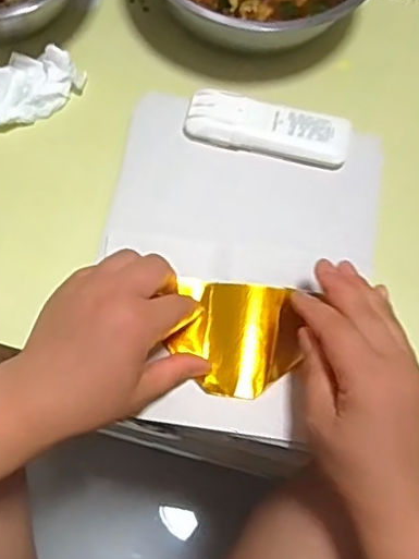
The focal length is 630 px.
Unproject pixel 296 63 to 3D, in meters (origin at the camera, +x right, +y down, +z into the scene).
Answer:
(0.073, -0.183, 0.545)

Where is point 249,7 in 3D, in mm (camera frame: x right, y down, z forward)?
(33, -230, 540)

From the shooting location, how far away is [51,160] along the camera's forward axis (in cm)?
49.1

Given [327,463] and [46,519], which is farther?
[46,519]

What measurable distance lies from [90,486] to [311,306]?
586 millimetres

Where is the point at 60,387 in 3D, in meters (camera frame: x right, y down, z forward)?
(-0.083, 0.060, 0.347)

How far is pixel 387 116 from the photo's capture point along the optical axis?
1.776 ft

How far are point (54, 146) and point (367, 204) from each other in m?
0.247

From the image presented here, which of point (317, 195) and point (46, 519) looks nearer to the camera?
point (317, 195)

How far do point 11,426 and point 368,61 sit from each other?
422 mm

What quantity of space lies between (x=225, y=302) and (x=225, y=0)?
26.9 centimetres

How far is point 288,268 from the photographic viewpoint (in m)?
0.453

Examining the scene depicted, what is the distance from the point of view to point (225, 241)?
0.463 m

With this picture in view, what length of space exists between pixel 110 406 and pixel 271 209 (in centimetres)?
19.8

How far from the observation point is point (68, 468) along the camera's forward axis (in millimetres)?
864

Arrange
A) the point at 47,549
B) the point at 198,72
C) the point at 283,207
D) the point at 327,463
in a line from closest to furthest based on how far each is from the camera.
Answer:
the point at 327,463 < the point at 283,207 < the point at 198,72 < the point at 47,549

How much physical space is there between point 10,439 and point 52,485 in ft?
1.820

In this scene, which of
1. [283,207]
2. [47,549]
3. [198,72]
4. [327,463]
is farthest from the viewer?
[47,549]

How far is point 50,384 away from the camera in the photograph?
0.347 metres

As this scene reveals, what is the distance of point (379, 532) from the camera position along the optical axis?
35.3 cm

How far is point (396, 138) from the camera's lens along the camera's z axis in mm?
534

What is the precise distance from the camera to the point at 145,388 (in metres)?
0.384

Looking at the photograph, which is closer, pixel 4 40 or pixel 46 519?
pixel 4 40
